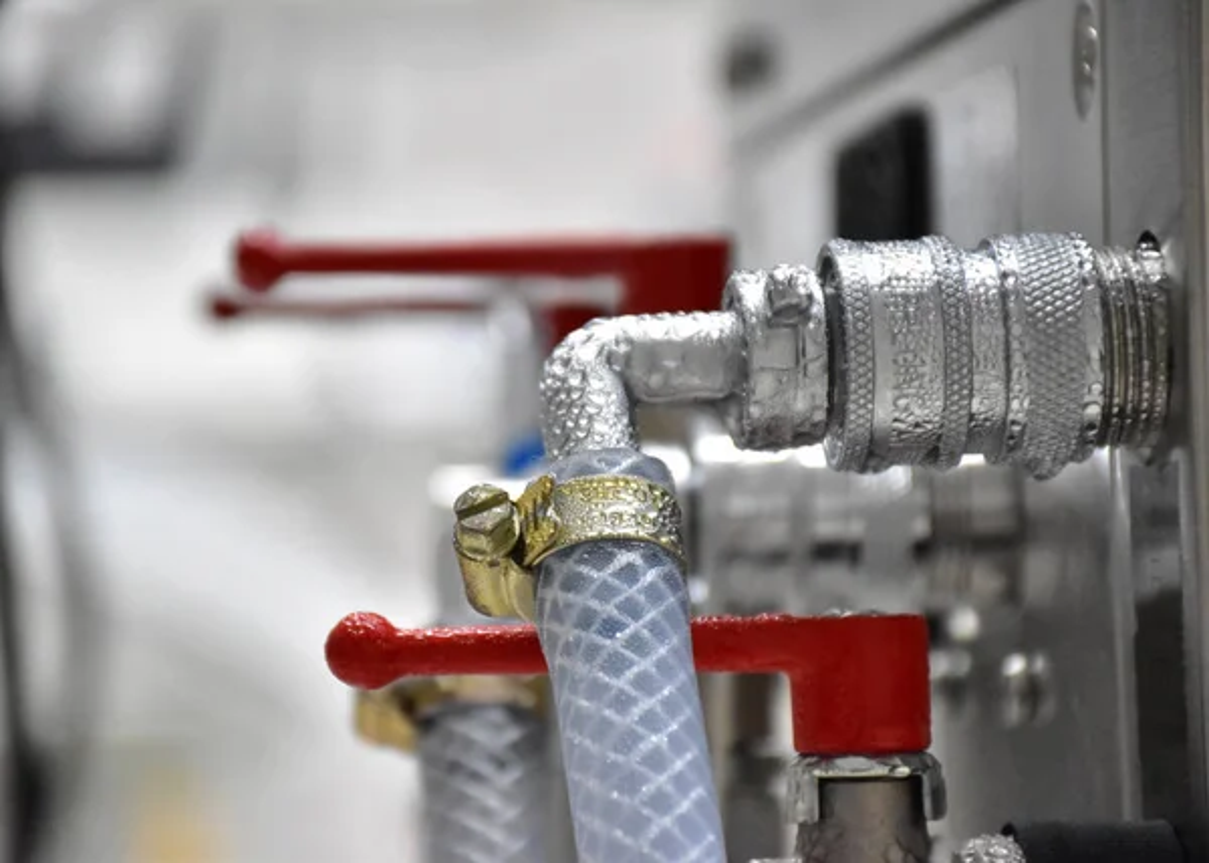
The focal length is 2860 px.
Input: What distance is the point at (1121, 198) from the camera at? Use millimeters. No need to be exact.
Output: roughly 422 millimetres
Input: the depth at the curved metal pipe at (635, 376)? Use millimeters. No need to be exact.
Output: roughly 408 millimetres
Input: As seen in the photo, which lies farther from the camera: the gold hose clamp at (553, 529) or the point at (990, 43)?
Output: the point at (990, 43)
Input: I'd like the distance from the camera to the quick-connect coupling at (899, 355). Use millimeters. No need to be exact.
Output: roughly 400 millimetres
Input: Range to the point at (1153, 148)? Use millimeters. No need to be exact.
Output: roughly 409 millimetres
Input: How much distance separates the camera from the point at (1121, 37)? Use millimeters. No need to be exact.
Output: roughly 421 millimetres
